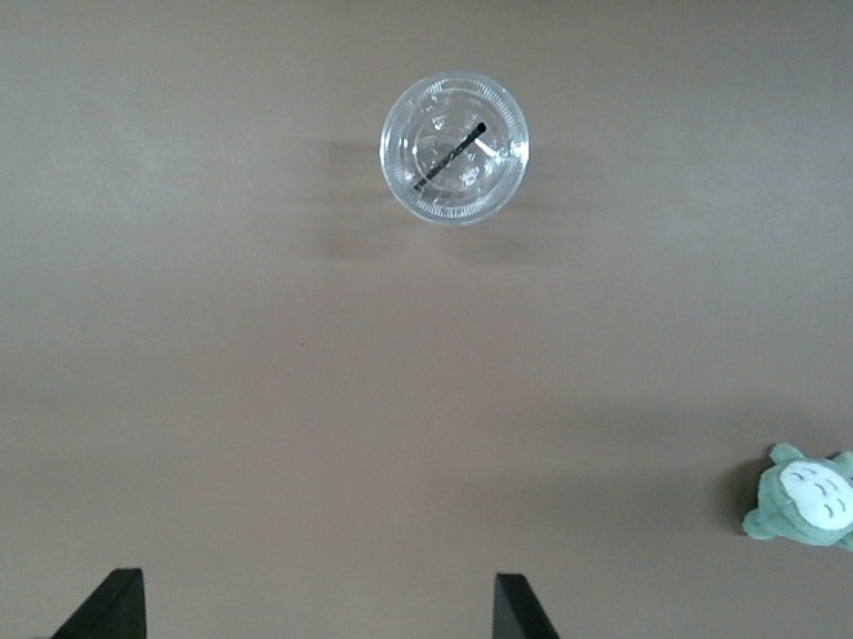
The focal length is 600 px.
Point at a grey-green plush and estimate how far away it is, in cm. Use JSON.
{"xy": [803, 499], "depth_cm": 51.5}
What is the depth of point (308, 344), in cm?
56.9
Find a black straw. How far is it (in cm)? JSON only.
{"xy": [457, 151], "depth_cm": 39.4}
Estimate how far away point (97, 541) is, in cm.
62.0
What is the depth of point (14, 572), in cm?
63.1
